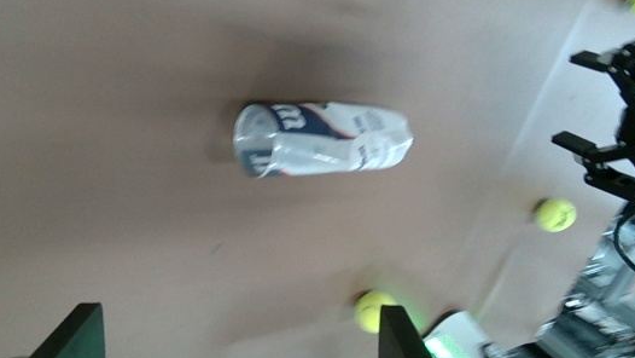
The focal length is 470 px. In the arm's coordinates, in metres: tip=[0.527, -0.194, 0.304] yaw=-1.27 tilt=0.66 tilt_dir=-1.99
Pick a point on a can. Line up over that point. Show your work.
Can: pixel (322, 139)
Spot straight below the gripper: (76, 79)
Offset right in the picture ≈ 0.225 m
Offset up in the picture ≈ -0.096 m
Picture right, in the arm's axes = (cos(yaw), sin(yaw)) = (cos(-1.27), sin(-1.27)) = (0.296, -0.955)
Picture up, in the arm's axes = (-sin(yaw), cos(yaw)) = (0.955, 0.296)
Move = offset right × picture right + offset up × picture up = 0.225 × (0.296, -0.955) + (-0.096) × (0.955, 0.296) = (-0.025, -0.243) m
Goal = tip + move = (0.527, -0.194) + (-0.025, -0.243) = (0.502, -0.437) m
Distance to move = √((-0.025)² + (-0.243)²) = 0.244 m
Lined up already (within 0.02 m)? 0.244 ≥ 0.02, so no
